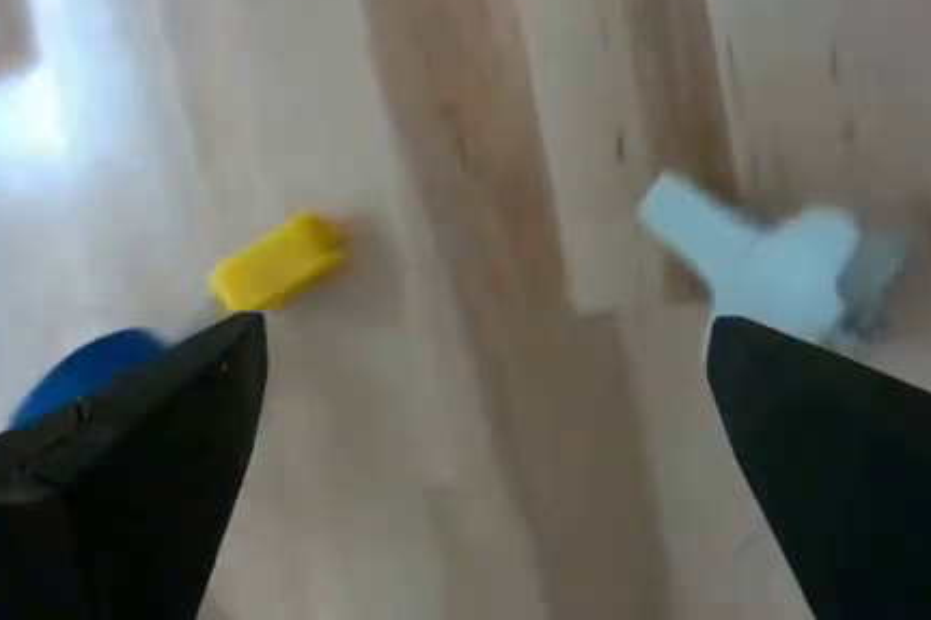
Which of the pale stapler remover or the small yellow block at x=274, y=261 could the wrist camera touch with a longer straight move?
(A) the pale stapler remover
(B) the small yellow block

B

From the camera's view, which side of the pale stapler remover, right or left, is nearer to the gripper?
(A) right
(B) left

B

After the wrist spins the camera 360 degrees about its viewing axis, where does the small yellow block at x=274, y=261 appear, right or left?
(A) right
(B) left

B

Would `dist(the small yellow block at x=274, y=261) < dist(the pale stapler remover)` evaluate to true, with dist measured from the camera?
(A) no
(B) yes

A

If I drag the small yellow block at x=274, y=261 straight toward the pale stapler remover, which way does it move in the image, right or left?
(A) right
(B) left

A

